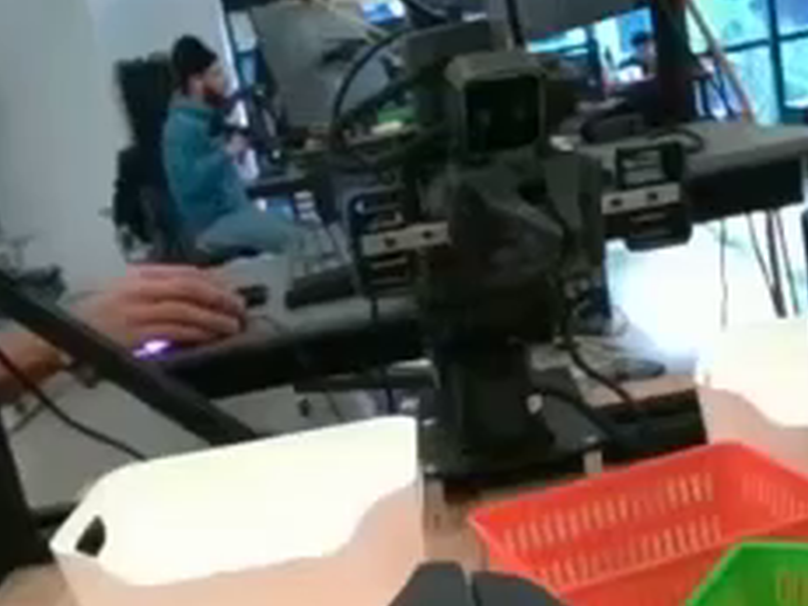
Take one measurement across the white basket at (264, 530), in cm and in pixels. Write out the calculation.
True span ≈ 18.1 cm
Edges: (71, 587), (422, 522)
Apparent span = √((422 - 71)² + (587 - 522)²) = 357 px
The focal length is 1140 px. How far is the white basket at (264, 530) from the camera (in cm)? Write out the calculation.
Distance from the camera = focal length × true span / apparent span = 1140 × 18.1 / 357 = 57.8 cm
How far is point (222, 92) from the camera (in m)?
4.200
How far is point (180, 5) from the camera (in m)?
4.593
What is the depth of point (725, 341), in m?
0.706
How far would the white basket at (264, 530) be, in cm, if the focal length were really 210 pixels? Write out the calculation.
Distance from the camera = focal length × true span / apparent span = 210 × 18.1 / 357 = 10.6 cm
